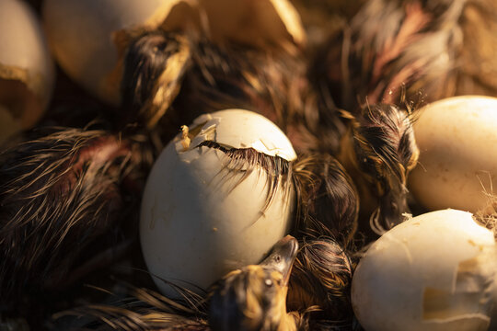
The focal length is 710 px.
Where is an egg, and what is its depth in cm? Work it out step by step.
Pixel: (215, 199)
Opposite edges: (160, 290), (267, 120)
Span in the image = √((267 - 160)² + (290 - 120)²) = 201 px
Real span ≈ 6.1 cm
Depth = focal length · real span / span in the image = 710 · 6.1 / 201 = 21.5 cm
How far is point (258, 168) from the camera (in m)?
0.217
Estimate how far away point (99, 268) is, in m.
0.242
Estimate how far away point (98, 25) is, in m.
0.243
